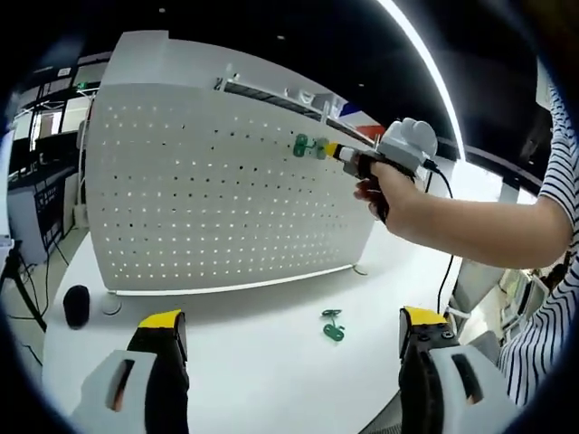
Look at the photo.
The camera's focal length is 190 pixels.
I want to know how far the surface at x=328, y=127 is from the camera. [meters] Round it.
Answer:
Around 0.35 m.
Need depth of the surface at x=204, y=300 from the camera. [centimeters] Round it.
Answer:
Around 33 cm.
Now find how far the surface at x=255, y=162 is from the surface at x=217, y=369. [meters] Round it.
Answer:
Around 0.34 m.
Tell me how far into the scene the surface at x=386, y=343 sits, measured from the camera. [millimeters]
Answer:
Around 315 mm.
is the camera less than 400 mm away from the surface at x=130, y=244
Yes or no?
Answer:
Yes.
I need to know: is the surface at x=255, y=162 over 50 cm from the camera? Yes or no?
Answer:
No.
